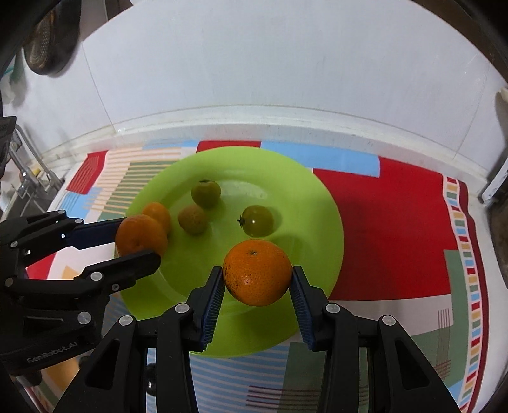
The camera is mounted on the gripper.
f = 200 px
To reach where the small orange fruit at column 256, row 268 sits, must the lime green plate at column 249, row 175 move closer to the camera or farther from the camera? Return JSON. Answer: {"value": "closer"}
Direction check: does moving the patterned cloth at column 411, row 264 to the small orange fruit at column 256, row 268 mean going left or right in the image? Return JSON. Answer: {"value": "left"}
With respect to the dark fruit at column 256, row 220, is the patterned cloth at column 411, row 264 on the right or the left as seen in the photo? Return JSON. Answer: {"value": "right"}
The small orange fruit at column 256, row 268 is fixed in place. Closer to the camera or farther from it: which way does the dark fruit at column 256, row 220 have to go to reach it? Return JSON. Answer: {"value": "closer"}
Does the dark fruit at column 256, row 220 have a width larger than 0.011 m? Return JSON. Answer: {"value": true}
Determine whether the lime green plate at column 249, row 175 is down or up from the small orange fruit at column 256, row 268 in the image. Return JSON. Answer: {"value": "up"}
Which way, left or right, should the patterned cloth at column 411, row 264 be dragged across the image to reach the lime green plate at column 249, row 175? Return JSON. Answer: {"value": "left"}
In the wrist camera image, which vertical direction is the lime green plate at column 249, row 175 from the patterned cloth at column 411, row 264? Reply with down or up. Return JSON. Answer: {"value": "up"}
